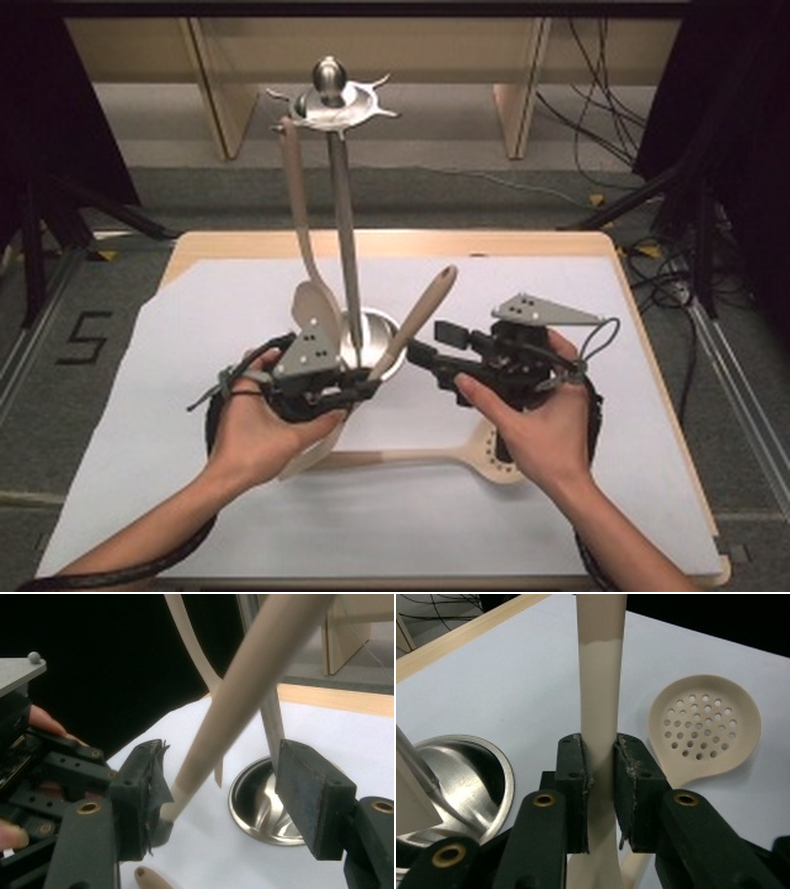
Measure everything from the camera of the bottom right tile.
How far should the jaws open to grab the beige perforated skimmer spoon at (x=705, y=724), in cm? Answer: Roughly 10.1 centimeters.
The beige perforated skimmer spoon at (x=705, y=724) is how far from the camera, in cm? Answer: Close to 27.3 centimeters.
